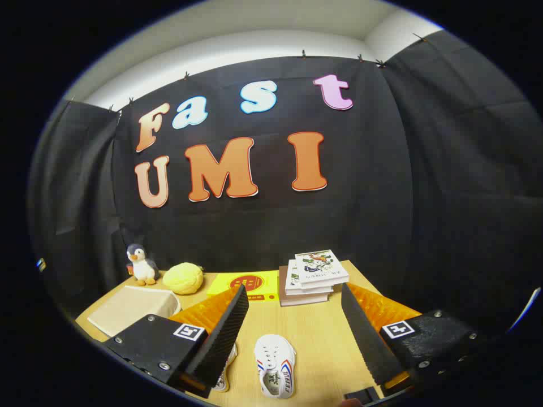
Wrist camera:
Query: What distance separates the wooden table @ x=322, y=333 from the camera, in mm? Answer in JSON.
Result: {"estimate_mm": 325}
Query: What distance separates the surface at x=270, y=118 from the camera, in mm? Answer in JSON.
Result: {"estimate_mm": 792}
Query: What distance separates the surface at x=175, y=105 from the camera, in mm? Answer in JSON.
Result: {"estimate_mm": 839}
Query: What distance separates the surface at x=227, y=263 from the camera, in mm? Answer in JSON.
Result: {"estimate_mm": 884}
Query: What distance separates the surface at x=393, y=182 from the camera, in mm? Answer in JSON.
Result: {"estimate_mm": 738}
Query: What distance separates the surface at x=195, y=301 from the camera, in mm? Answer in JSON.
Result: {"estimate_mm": 523}
